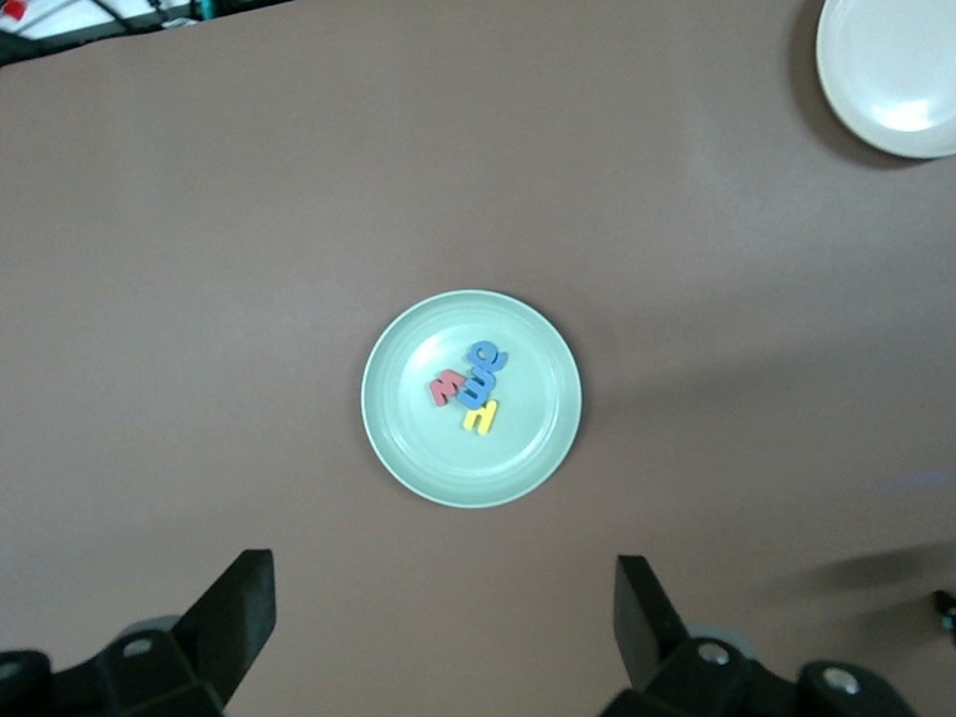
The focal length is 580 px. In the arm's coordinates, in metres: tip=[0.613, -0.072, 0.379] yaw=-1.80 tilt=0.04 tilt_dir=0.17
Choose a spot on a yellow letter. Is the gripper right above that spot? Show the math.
Yellow letter: at (480, 414)
Spot straight below the gripper: (479, 412)
Error right in the image ≈ 0.000 m
Error up in the image ≈ -0.002 m
Image right, in the arm's axes = (cos(yaw), sin(yaw)) = (cos(-1.80), sin(-1.80)) = (-0.227, -0.974)
Image up, in the arm's axes = (-sin(yaw), cos(yaw)) = (0.974, -0.227)
Move = error right × image right + error up × image up = 0.000 × (-0.227, -0.974) + (-0.002) × (0.974, -0.227) = (-0.002, 0.000) m
Goal = tip + move = (0.613, -0.072) + (-0.002, 0.000) = (0.611, -0.072) m
Length of the move = √((-0.002)² + 0.000²) = 0.002 m
Lined up (within 0.02 m)? 0.002 < 0.02, so yes
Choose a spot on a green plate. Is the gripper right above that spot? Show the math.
Green plate: at (393, 439)
Spot straight below the gripper: (479, 412)
Error right in the image ≈ -0.082 m
Error up in the image ≈ -0.024 m
Image right, in the arm's axes = (cos(yaw), sin(yaw)) = (cos(-1.80), sin(-1.80)) = (-0.227, -0.974)
Image up, in the arm's axes = (-sin(yaw), cos(yaw)) = (0.974, -0.227)
Move = error right × image right + error up × image up = -0.082 × (-0.227, -0.974) + (-0.024) × (0.974, -0.227) = (-0.005, 0.085) m
Goal = tip + move = (0.613, -0.072) + (-0.005, 0.085) = (0.608, 0.013) m
Length of the move = √((-0.005)² + 0.085²) = 0.085 m
Lined up (within 0.02 m)? 0.085 ≥ 0.02, so no
